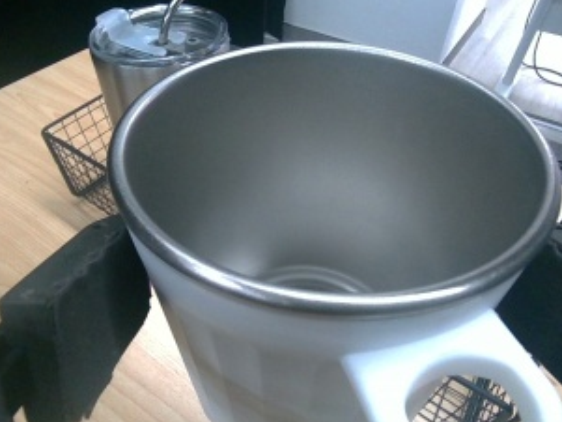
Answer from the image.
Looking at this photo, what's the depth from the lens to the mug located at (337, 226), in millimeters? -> About 133 millimeters
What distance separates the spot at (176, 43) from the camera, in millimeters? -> About 256 millimeters
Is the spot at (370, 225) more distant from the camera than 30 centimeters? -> No
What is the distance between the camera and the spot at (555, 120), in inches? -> About 61.4 inches
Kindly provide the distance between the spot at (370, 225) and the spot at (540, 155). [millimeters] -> About 57 millimeters
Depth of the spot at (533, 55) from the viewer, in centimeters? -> About 187.5 centimeters
